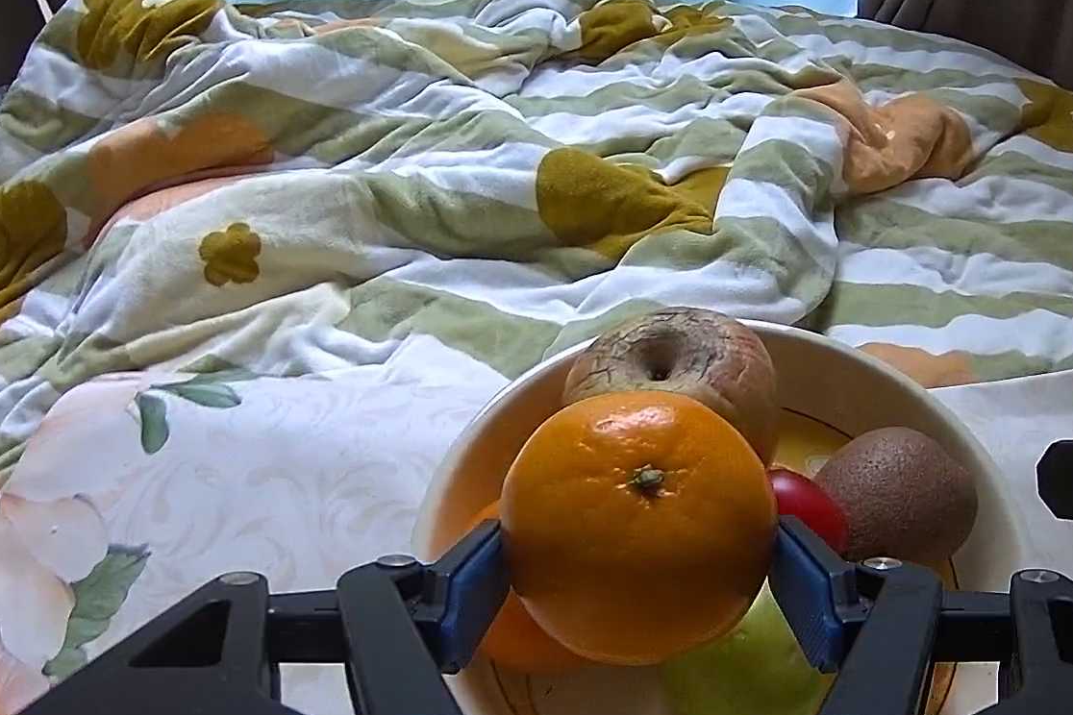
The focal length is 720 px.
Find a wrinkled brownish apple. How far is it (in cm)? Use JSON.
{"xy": [671, 363], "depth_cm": 22.0}
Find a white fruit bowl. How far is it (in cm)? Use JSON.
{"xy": [998, 498], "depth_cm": 22.1}
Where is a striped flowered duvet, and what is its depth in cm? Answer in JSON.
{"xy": [450, 181], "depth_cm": 64.0}
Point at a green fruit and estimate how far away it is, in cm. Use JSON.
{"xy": [743, 671], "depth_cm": 17.2}
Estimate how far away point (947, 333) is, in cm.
55.1
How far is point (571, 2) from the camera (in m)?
0.980
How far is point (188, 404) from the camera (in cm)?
28.1
